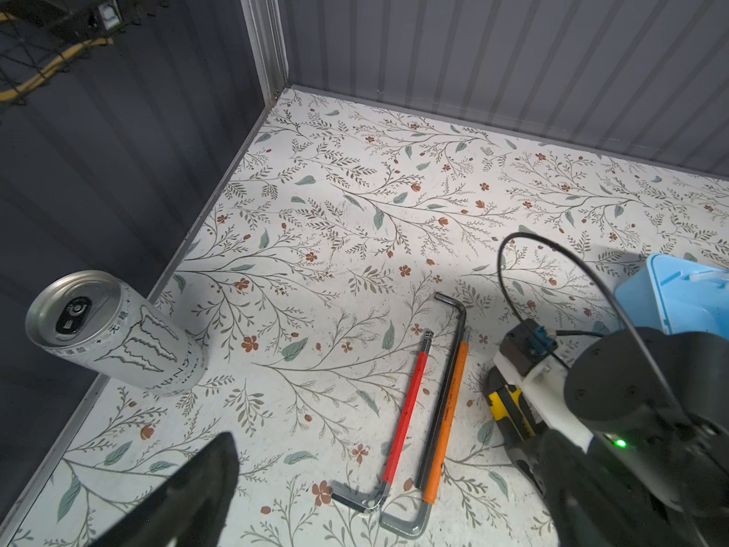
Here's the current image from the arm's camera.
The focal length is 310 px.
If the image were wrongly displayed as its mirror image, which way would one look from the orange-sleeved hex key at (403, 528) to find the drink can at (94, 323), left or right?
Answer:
right
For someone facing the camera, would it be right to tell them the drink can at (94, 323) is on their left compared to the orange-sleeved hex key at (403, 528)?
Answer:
no
